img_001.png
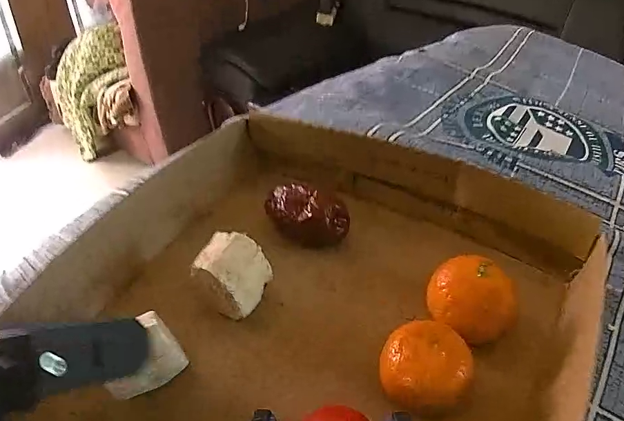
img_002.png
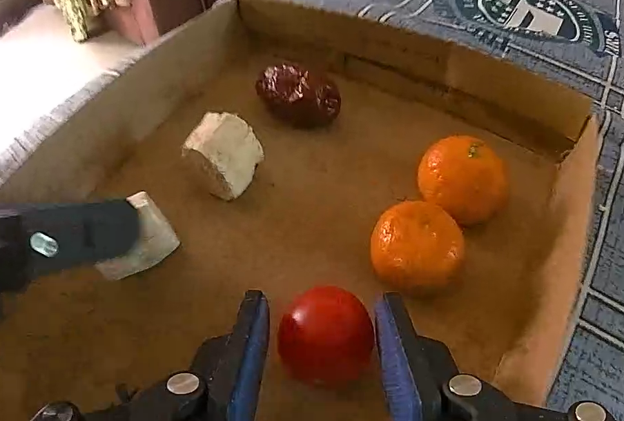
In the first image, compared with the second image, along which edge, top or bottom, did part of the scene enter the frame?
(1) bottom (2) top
2
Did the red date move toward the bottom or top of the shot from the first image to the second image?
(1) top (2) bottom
1
